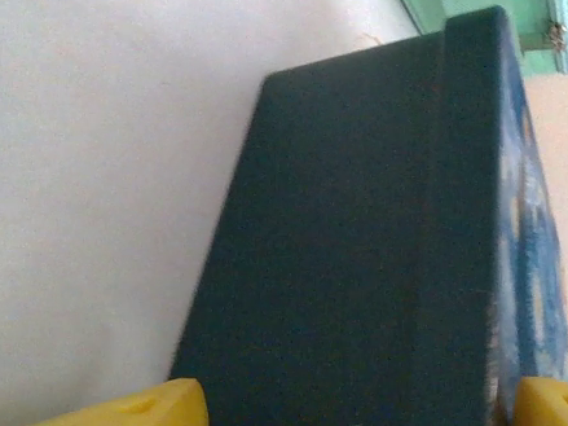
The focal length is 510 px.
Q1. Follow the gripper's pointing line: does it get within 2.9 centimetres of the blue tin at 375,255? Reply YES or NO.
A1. YES

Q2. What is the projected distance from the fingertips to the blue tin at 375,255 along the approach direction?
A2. 2.6 centimetres

